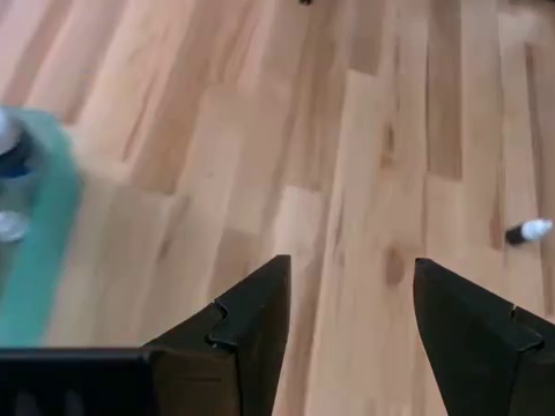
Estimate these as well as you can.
Is the white bottle cap at [5, 224]'s pixel column index in the image lower than the small bottle at [528, 231]'s?
yes

To reach the white bottle cap at [5, 224] from the image centre, should the gripper move away from or towards the image's right edge?
away from

